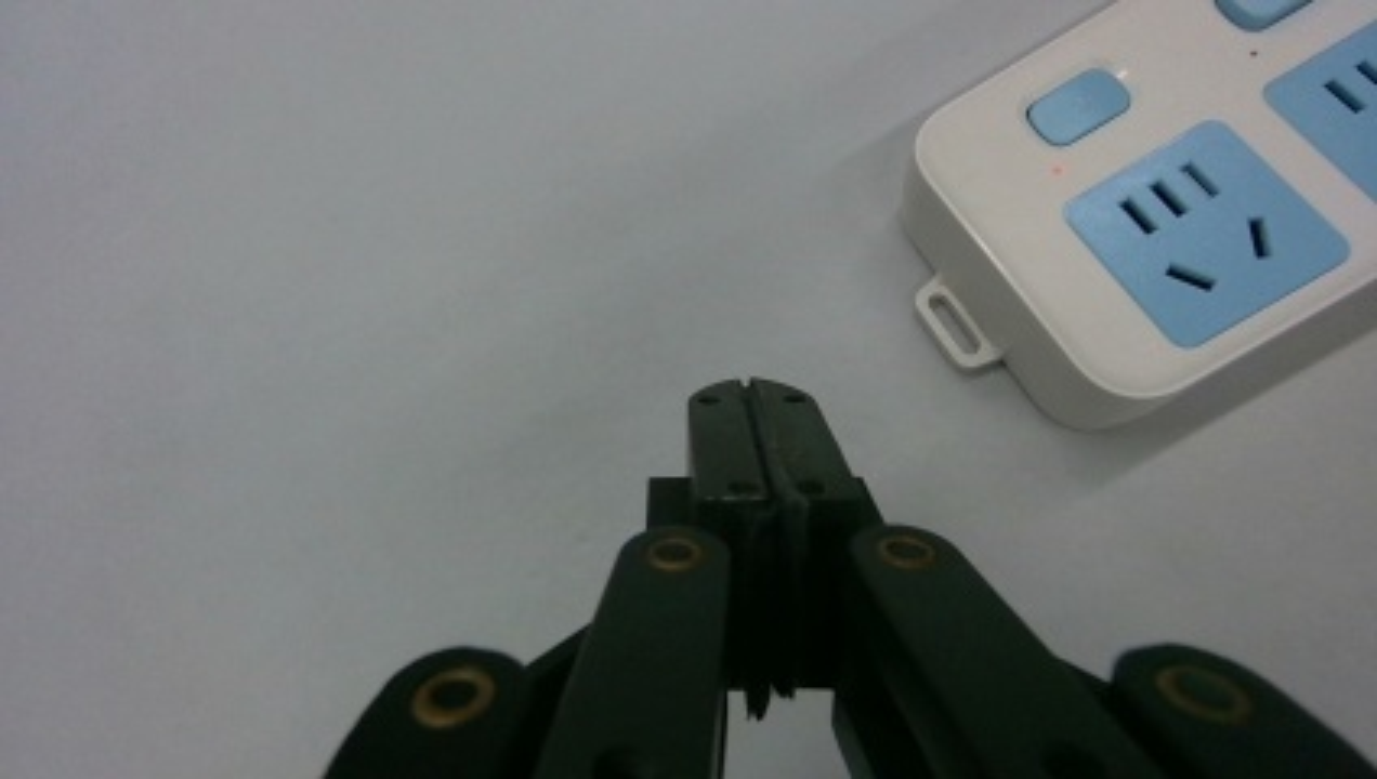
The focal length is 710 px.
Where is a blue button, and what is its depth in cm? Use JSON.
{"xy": [1086, 102], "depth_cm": 13.7}
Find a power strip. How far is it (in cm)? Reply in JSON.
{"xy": [1141, 186], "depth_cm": 13.0}
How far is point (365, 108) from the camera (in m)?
0.211
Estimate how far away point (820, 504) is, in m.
0.080
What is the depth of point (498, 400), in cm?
17.7
